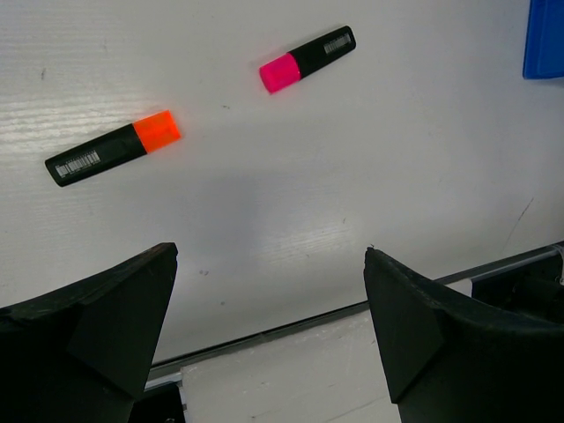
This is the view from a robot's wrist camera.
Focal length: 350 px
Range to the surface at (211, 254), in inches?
Somewhere near 13.5in.
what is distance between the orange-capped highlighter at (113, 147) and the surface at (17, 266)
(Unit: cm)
12.6cm or so.
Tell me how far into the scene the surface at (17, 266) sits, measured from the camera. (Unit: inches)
Somewhere near 11.1in.
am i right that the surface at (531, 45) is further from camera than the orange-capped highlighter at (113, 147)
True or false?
True.
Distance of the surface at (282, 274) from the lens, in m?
It's about 0.377m away.
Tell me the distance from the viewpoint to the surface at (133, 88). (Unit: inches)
Roughly 11.3in from the viewpoint.
